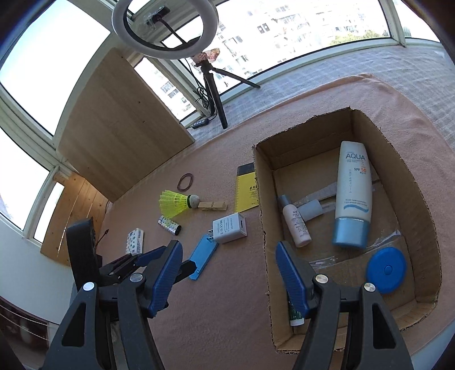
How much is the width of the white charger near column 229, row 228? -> 3.7 cm
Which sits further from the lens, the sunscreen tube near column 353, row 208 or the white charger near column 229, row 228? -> the white charger
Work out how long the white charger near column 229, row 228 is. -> 5.2 cm
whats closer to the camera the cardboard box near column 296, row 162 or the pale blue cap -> the pale blue cap
